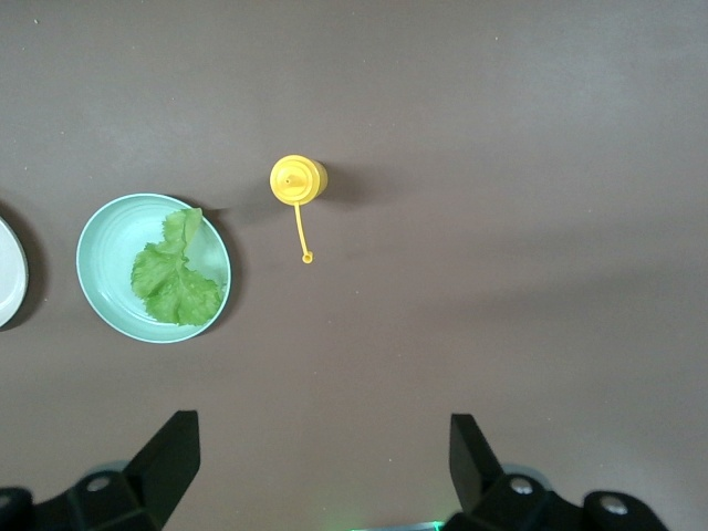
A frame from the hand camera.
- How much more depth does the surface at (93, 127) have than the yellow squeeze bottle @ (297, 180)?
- 133 millimeters.
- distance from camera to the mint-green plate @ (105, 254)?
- 562 millimeters.
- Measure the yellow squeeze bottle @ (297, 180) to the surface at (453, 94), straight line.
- 250 millimeters.
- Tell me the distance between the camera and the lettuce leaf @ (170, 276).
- 556 millimeters.
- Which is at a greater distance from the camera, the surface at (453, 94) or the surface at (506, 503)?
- The surface at (453, 94).
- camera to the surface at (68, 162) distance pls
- 542 millimeters.
